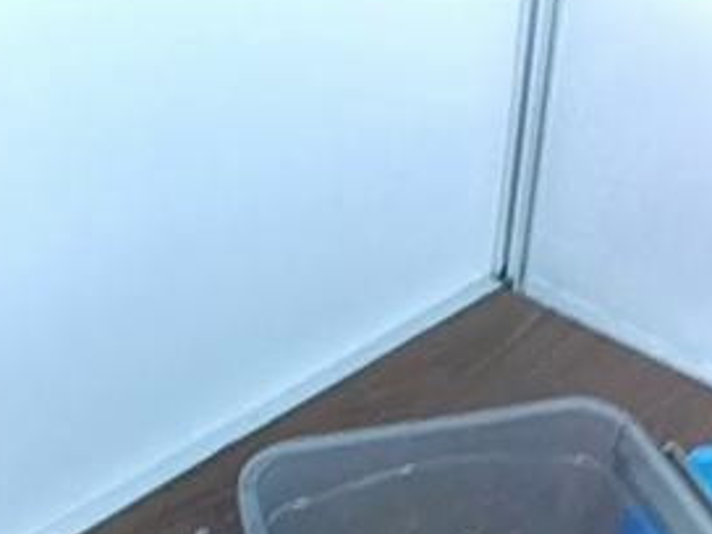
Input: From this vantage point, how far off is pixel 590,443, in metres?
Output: I'd estimate 0.526 metres.
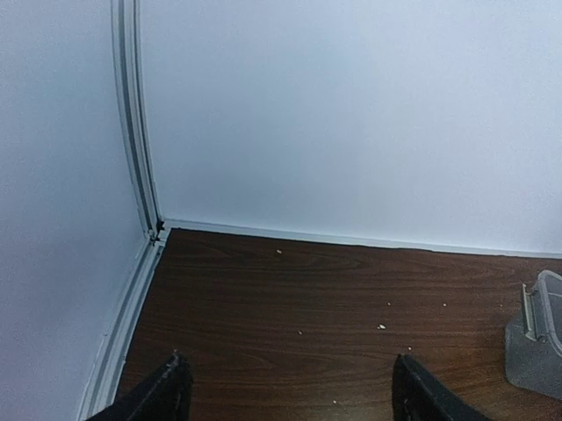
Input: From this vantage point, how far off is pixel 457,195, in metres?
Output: I'd estimate 0.512 metres.
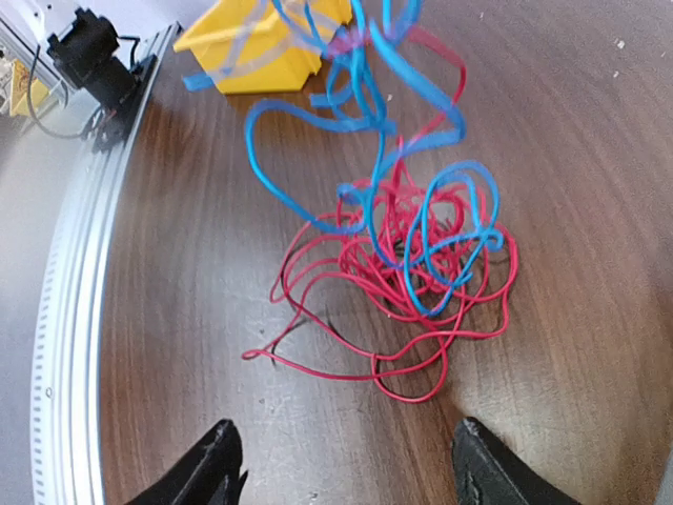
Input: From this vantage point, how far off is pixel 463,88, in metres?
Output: I'd estimate 0.243 metres.
